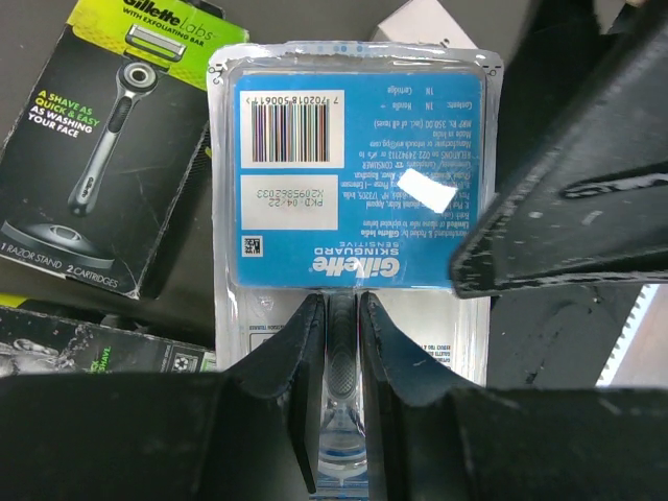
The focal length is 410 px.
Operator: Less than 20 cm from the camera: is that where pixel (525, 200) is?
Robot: Yes
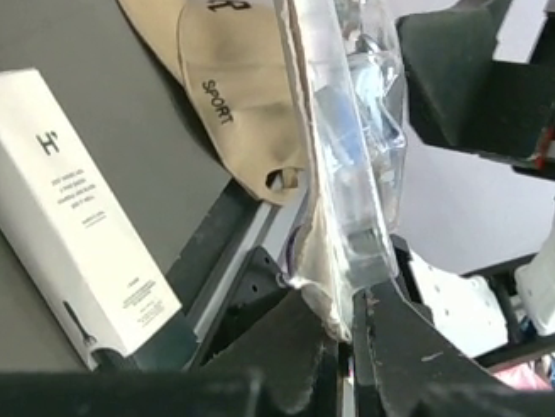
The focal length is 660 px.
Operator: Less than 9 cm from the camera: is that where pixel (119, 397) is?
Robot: Yes
